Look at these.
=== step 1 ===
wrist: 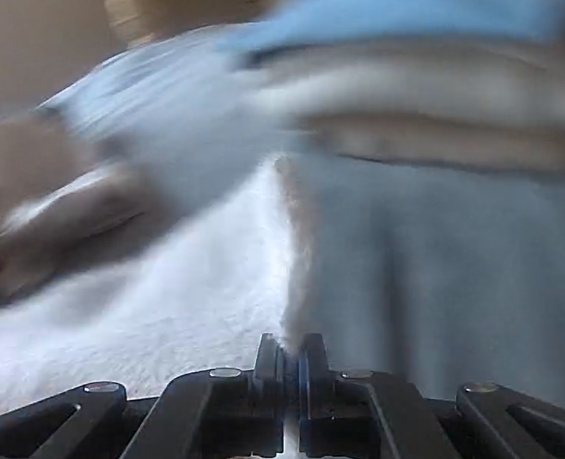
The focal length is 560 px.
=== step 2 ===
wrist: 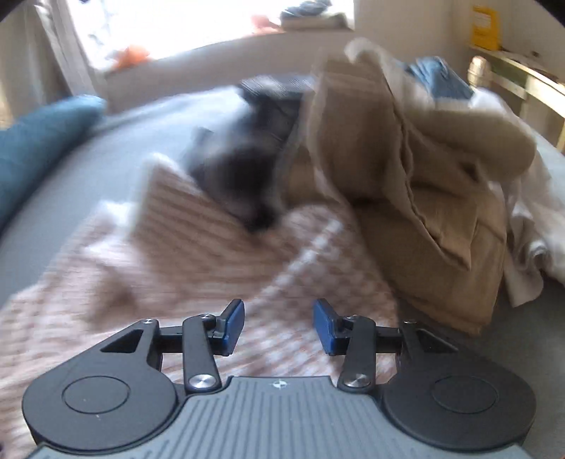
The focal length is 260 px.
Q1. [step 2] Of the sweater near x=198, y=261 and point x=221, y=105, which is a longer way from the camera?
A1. point x=221, y=105

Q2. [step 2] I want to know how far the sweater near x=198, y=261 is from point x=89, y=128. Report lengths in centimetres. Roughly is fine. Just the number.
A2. 74

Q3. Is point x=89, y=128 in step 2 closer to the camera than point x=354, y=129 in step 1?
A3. No

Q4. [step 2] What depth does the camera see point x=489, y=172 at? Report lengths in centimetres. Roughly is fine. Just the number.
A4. 12

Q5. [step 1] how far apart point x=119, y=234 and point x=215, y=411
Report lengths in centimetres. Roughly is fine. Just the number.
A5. 43

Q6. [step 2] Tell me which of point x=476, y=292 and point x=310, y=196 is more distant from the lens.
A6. point x=310, y=196

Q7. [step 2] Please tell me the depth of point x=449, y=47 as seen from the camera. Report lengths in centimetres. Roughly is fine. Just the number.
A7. 94

